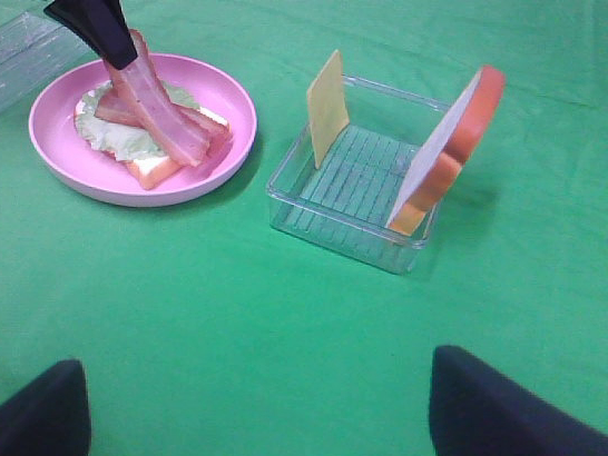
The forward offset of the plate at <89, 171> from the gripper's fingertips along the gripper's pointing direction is 38.7 centimeters.
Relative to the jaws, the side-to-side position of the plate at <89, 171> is 13.6 centimeters left.
